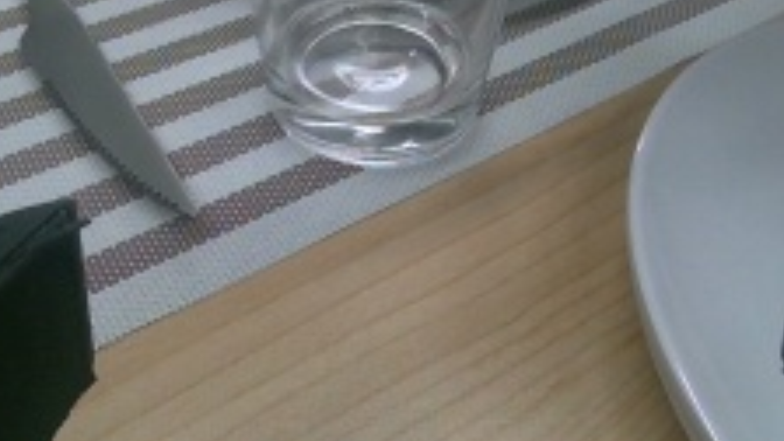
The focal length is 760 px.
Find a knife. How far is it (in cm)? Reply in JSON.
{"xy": [61, 54], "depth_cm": 23.3}
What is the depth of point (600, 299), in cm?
18.5
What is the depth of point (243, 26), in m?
0.251
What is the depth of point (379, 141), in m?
0.205
